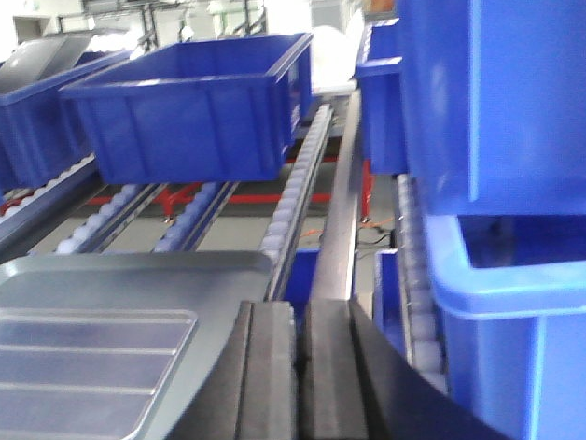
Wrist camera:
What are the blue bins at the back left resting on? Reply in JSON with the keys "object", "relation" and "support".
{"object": "blue bins", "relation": "on", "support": "roller tracks"}
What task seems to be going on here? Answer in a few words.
Handling bins on roller racks
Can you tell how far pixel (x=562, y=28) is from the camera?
20.6 centimeters
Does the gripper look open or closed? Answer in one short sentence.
The gripper looks closed.
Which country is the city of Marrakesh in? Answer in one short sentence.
Marrakesh is in Morocco.
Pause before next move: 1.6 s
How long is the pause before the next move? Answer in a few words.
1.6 seconds
